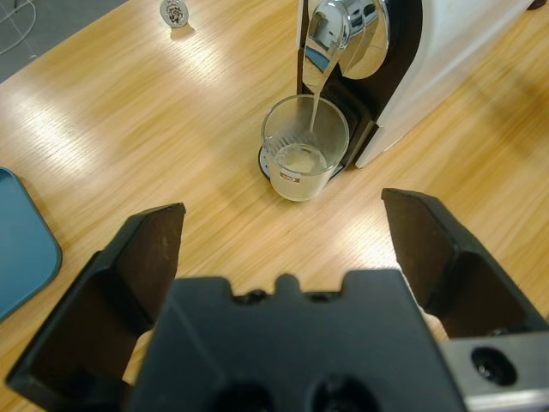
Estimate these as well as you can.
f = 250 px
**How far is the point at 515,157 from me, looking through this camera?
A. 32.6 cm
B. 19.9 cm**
A

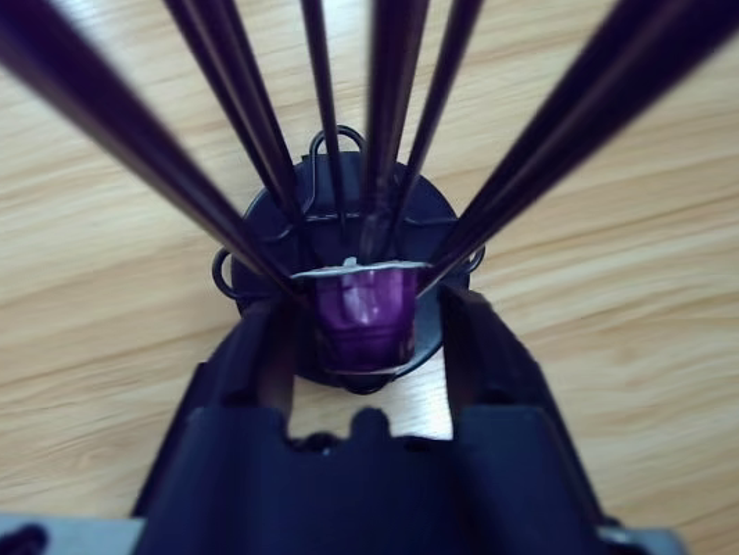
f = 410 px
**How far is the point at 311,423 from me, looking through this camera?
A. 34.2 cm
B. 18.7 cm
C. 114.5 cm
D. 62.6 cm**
B

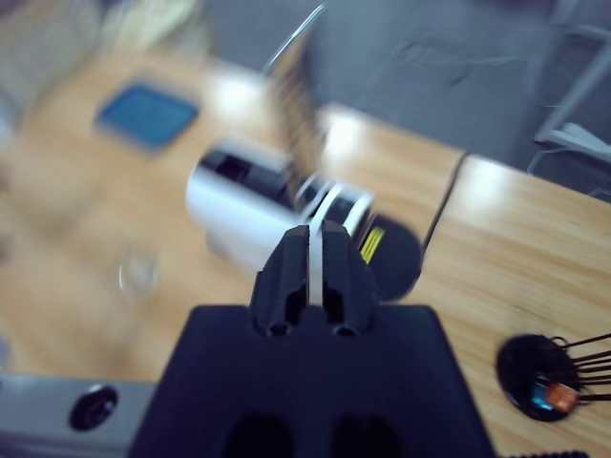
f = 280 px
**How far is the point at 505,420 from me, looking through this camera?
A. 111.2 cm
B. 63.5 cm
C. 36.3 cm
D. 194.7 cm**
C

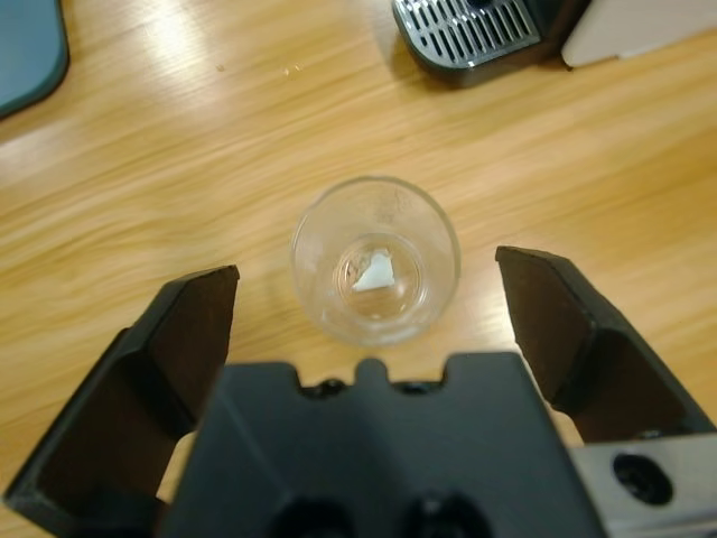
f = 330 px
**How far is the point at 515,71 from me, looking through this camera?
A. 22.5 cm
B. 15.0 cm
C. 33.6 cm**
A

